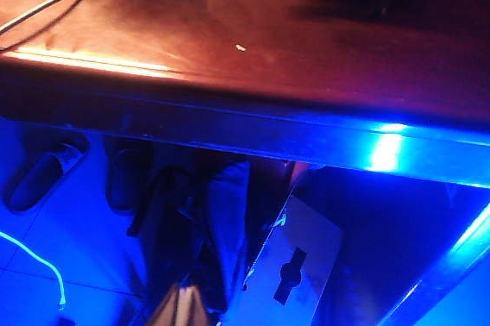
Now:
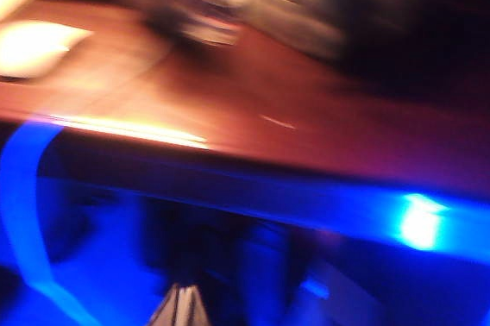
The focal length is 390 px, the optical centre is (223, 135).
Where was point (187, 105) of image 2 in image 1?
[135, 30]
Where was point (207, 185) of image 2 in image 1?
[163, 121]
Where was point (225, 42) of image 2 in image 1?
out of view
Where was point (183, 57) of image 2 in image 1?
out of view
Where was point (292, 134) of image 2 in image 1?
[255, 59]
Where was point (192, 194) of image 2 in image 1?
[147, 131]
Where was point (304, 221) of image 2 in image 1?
[271, 154]
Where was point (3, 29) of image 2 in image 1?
out of view
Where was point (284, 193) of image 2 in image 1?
[248, 125]
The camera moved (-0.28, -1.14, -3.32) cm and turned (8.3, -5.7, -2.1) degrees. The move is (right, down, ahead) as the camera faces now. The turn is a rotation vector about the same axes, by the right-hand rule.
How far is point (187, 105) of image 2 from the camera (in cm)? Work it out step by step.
Match in image 1: (135, 30)
Lens distortion: small
Corrected for the turn = (135, 30) rotated by (-8.3, 5.7, 2.1) degrees = (180, 88)
Shift in y = 88 - 105 = -17 px
Pixels from centre = 88 - 135 = -47 px
Depth = (focal length * move down - pixels from centre * move ahead) / shift = (390 * (-1.14) - (-47) * (-3.32)) / (-17) = (-444.6 - 156.04) / (-17) = -600.64 / (-17) = 35.3 cm
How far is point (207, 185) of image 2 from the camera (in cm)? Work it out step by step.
Match in image 1: (163, 121)
Lens distortion: small
Corrected for the turn = (163, 121) rotated by (-8.3, 5.7, 2.1) degrees = (202, 176)
Shift in y = 176 - 185 = -9 px, too small to triangulate
Depth ~ 31.5 cm
